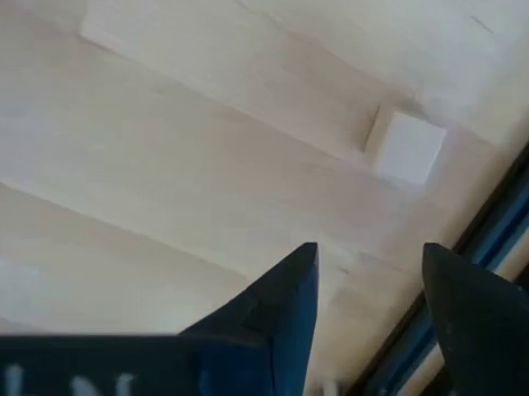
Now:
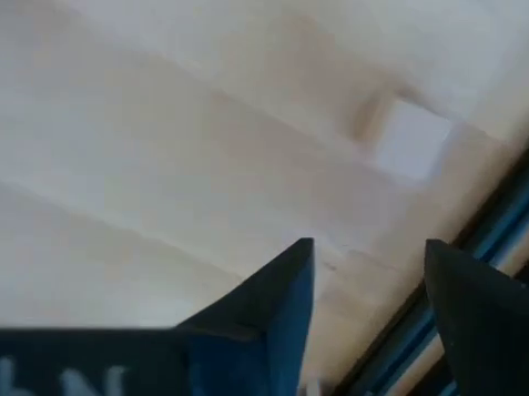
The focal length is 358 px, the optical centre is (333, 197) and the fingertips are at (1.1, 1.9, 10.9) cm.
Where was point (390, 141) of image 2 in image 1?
[391, 150]
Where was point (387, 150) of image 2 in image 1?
[388, 159]
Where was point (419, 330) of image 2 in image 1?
[424, 331]
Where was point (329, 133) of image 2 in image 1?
[335, 145]
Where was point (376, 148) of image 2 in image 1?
[378, 157]
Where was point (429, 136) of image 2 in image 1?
[427, 145]
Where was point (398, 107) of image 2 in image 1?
[397, 118]
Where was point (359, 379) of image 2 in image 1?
[372, 378]
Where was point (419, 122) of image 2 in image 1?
[418, 132]
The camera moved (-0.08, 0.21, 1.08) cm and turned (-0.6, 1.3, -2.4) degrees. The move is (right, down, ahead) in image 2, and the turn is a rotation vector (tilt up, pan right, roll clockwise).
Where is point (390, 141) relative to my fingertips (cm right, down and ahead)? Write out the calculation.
In image 1: (391, 150)
Lens distortion: small
Corrected for the turn = (391, 150) rotated by (0.6, -1.3, 2.4) degrees = (385, 149)
Parallax in y = 149 - 141 = 8 px, too small to triangulate
Depth: about 15.9 cm
Right of the camera = (x - centre x) * depth / focal length = (390 - 333) * 15.9 / 358 = 2.5 cm
Down from the camera = (y - centre y) * depth / focal length = (141 - 197) * 15.9 / 358 = -2.5 cm
From the fingertips = (right, down, depth) - fingertips = (2.5, -2.5, 15.9) - (1.1, 1.9, 10.9) = (1.4, -4.4, 5.0) cm
Between the fingers? no
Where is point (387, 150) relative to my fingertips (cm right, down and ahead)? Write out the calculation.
In image 1: (388, 159)
Lens distortion: small
Corrected for the turn = (388, 159) rotated by (0.6, -1.3, 2.4) degrees = (381, 157)
Parallax in y = 157 - 150 = 7 px, too small to triangulate
Depth: about 16.1 cm
Right of the camera = (x - centre x) * depth / focal length = (387 - 333) * 16.1 / 358 = 2.4 cm
Down from the camera = (y - centre y) * depth / focal length = (150 - 197) * 16.1 / 358 = -2.1 cm
From the fingertips = (right, down, depth) - fingertips = (2.4, -2.1, 16.1) - (1.1, 1.9, 10.9) = (1.3, -4.0, 5.2) cm
Between the fingers? no
